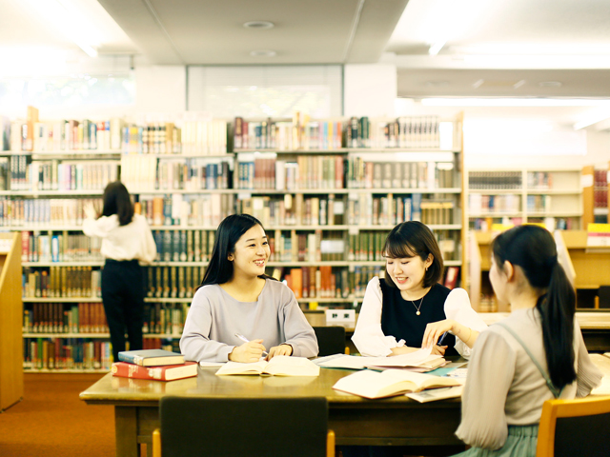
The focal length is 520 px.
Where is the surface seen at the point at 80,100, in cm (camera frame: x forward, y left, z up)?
(608, 262, 149)

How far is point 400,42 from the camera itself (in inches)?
223

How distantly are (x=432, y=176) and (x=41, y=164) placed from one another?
374cm

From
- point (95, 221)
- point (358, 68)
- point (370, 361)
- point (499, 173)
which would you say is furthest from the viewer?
point (499, 173)

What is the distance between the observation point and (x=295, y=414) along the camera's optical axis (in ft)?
3.97

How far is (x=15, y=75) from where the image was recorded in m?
6.15

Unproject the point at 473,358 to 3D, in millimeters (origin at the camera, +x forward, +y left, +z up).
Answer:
(1292, -417, -322)

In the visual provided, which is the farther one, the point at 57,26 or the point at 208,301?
the point at 57,26

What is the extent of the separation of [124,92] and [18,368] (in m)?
3.35

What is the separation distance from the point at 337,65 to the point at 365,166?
1.63 metres

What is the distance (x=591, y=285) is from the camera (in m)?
4.52

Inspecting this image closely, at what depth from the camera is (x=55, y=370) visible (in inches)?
194

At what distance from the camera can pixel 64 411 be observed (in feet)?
12.7

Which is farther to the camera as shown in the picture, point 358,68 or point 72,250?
point 358,68

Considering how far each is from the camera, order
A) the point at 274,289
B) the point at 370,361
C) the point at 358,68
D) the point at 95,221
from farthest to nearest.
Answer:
the point at 358,68 > the point at 95,221 > the point at 274,289 > the point at 370,361

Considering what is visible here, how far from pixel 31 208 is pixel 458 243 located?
409 centimetres

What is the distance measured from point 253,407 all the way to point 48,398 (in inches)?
145

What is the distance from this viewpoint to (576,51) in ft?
20.0

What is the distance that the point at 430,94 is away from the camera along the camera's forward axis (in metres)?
7.43

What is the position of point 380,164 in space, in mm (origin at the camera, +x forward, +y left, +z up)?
(4906, -713, 605)

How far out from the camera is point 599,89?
714 cm

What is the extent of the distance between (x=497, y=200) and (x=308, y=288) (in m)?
5.06
